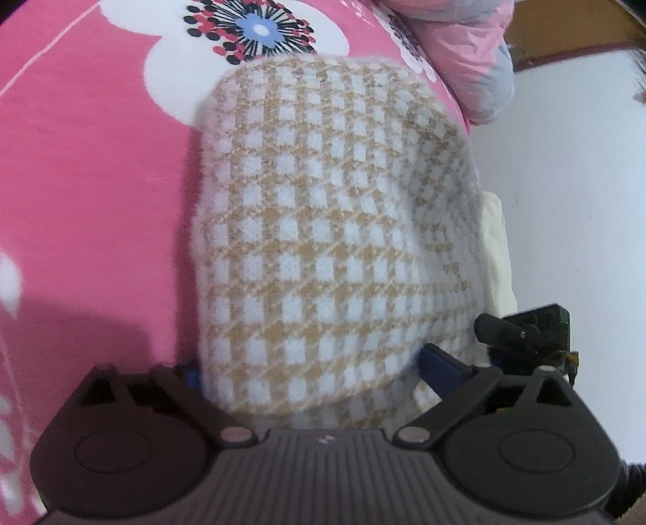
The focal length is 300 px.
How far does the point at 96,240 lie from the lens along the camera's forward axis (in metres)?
0.107

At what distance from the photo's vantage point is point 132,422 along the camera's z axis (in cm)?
6.1

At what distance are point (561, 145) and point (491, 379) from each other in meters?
1.547

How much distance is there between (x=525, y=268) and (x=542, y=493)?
4.496ft

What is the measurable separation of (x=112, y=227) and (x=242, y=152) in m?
0.066

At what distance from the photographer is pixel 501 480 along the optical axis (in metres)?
0.045

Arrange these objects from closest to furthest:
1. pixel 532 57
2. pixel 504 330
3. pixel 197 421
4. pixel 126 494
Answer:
pixel 126 494
pixel 197 421
pixel 504 330
pixel 532 57

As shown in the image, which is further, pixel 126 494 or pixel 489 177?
pixel 489 177

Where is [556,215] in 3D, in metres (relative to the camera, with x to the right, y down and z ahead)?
(1.008, -0.290, 1.033)

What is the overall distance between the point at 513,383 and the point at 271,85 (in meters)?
0.150

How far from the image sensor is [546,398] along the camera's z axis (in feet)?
0.253

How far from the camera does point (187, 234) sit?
0.450 feet

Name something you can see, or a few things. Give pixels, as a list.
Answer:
- pink quilt (464, 52)
- pink bed sheet (89, 181)

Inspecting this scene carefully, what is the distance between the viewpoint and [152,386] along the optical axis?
0.085 metres

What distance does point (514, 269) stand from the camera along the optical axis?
3.810 ft

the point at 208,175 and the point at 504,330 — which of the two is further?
the point at 504,330

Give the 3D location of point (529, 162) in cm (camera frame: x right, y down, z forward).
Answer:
(96.5, -55.6, 112.4)

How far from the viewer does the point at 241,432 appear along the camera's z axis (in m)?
0.066
